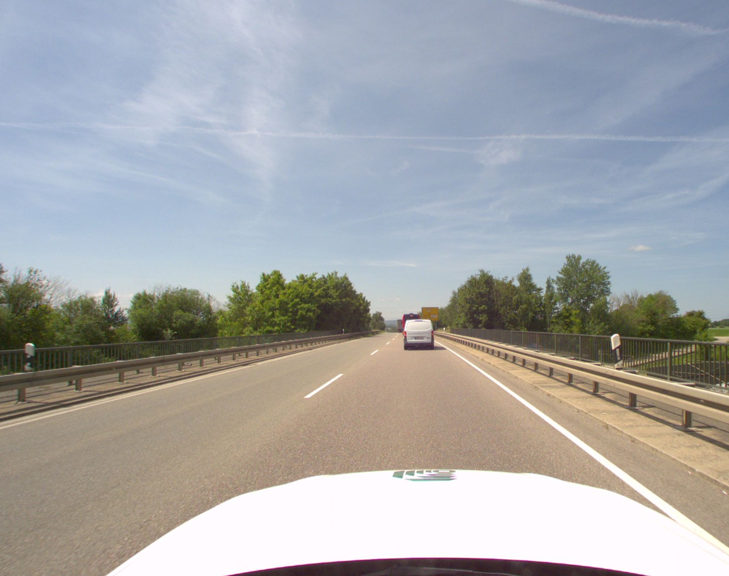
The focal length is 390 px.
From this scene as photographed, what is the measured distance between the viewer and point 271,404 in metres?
7.78

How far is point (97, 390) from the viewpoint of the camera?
421 inches

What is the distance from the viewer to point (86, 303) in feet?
161

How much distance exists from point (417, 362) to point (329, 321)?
41.7 m

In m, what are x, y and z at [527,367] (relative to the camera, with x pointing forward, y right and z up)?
(11.48, 5.21, -2.49)

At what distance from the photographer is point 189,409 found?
7.85m

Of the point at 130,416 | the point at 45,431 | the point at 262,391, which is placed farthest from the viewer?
the point at 262,391

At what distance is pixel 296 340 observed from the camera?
85.5ft

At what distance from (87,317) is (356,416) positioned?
45.2m

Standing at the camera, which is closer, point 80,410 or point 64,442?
point 64,442

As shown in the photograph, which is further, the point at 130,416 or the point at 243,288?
the point at 243,288

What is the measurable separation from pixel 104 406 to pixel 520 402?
863 cm

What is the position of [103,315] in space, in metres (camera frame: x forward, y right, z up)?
(51.07, -30.62, -3.46)

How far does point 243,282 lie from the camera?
45.2m

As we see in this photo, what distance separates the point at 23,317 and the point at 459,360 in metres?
42.7

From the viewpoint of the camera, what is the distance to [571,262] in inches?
2511

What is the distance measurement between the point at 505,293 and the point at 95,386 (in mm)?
49055

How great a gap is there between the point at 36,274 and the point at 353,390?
49.6 metres

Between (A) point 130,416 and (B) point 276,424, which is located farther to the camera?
(A) point 130,416

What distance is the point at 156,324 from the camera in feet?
194

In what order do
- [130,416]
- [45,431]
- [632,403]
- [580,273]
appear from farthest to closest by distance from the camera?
1. [580,273]
2. [130,416]
3. [45,431]
4. [632,403]

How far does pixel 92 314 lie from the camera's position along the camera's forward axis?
4307cm

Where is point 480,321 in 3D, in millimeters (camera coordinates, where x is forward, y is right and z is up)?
(49396, 15681, -4348)
